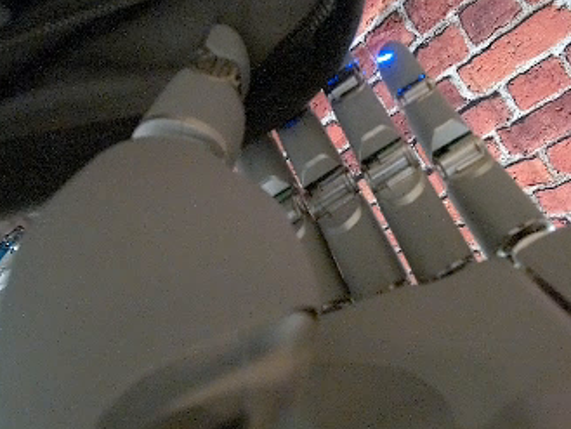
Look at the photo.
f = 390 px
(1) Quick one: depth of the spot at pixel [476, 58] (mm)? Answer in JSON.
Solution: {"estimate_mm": 585}
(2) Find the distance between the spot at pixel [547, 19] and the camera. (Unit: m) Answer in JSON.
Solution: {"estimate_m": 0.511}
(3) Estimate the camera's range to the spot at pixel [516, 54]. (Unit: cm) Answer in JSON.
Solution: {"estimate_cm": 55.6}
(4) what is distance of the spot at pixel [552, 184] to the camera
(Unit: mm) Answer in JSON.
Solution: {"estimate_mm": 643}
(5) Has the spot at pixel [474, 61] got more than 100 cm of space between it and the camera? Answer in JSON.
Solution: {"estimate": false}
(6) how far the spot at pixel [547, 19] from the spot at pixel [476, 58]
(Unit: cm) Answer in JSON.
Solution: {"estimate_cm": 11.0}
